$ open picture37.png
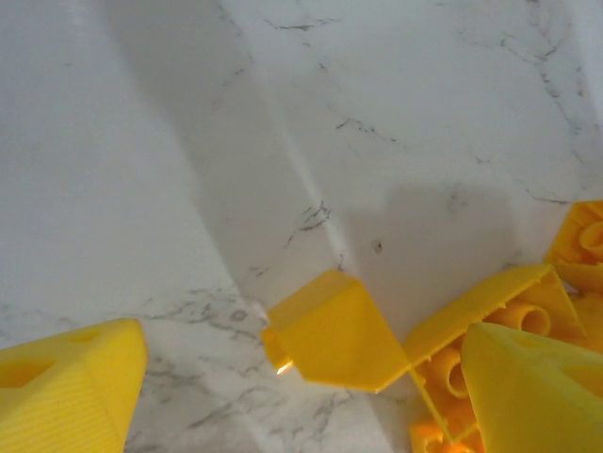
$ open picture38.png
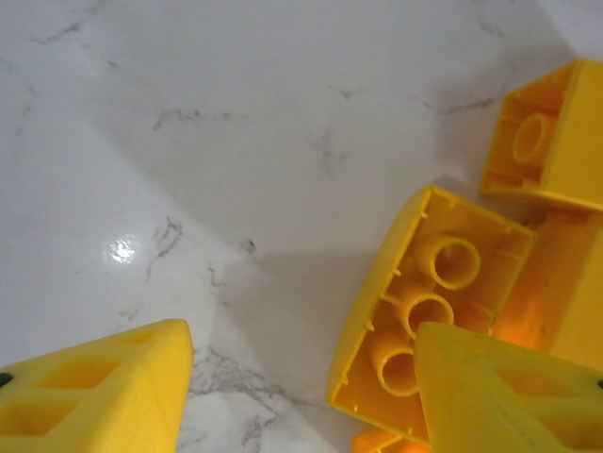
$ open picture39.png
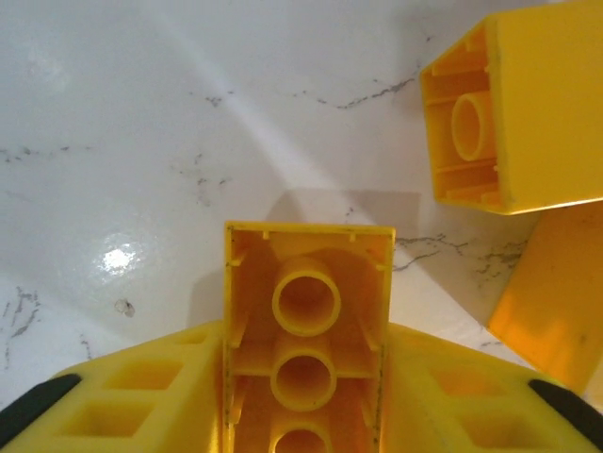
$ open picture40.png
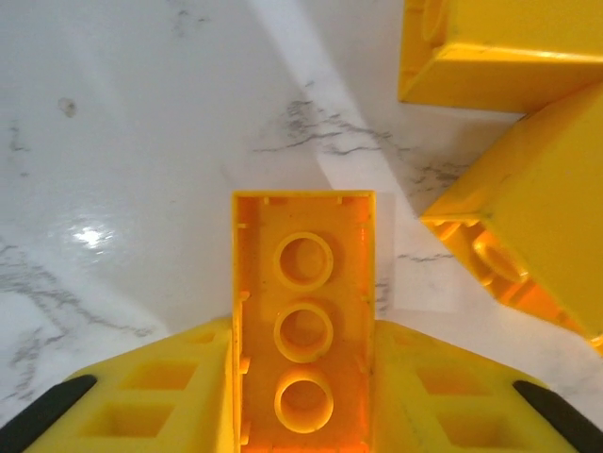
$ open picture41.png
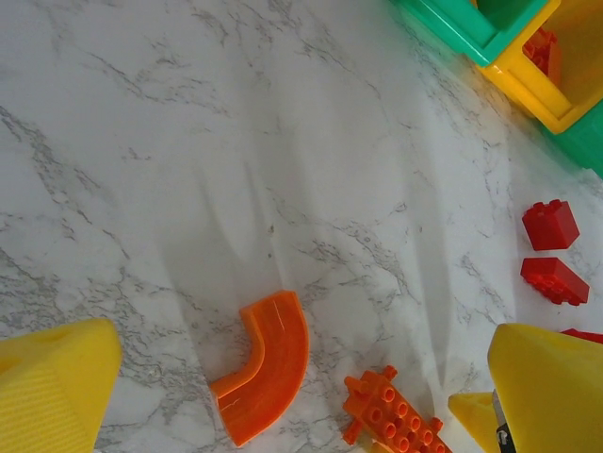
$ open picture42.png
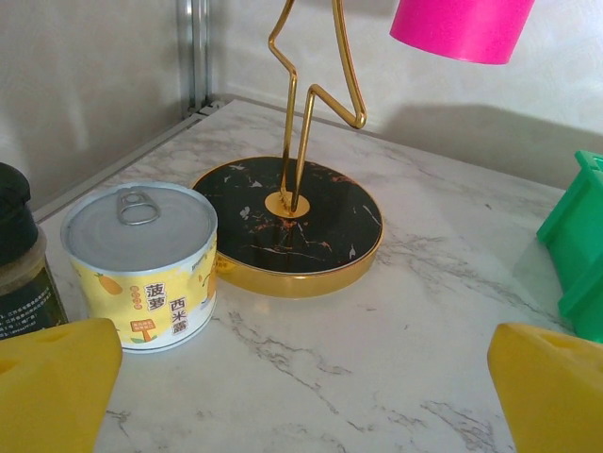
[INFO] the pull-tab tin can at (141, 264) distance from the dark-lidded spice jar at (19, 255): 46 millimetres.
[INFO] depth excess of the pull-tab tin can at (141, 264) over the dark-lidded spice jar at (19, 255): 30 millimetres.
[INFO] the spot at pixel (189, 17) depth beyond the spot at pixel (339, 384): 259 millimetres.
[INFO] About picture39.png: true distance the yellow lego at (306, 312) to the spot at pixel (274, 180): 32 millimetres.
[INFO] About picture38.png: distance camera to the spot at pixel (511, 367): 71 millimetres.
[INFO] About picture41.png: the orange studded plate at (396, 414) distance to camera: 245 millimetres.
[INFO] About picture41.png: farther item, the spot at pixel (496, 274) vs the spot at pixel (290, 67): The spot at pixel (496, 274).
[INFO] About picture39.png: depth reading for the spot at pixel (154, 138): 88 millimetres.
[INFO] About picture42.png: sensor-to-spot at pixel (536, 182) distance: 454 millimetres.
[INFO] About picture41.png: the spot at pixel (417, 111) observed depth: 320 millimetres.
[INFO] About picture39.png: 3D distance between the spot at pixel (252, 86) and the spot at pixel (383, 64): 31 millimetres.
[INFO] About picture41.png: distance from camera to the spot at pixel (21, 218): 177 millimetres.
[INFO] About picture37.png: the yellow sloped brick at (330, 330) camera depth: 105 millimetres.
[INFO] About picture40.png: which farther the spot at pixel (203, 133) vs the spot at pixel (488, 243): The spot at pixel (203, 133).
